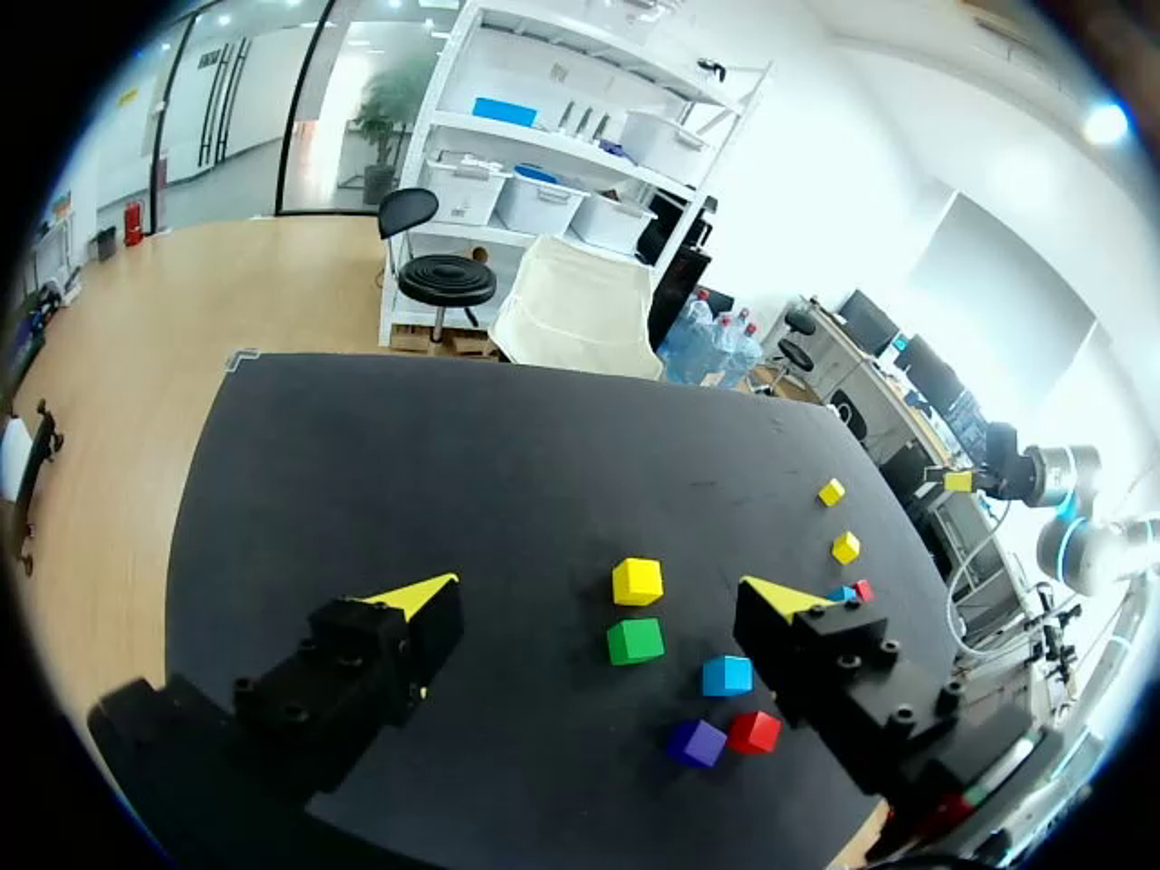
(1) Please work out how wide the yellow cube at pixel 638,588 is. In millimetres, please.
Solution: 38 millimetres
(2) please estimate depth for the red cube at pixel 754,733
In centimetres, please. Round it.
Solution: 22 centimetres
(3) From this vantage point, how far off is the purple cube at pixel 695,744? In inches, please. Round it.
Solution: 8 inches
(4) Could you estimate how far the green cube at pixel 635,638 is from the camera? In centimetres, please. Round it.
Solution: 25 centimetres
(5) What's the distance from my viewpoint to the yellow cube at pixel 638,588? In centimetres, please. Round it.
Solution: 28 centimetres
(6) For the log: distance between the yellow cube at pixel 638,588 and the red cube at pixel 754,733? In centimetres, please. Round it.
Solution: 16 centimetres
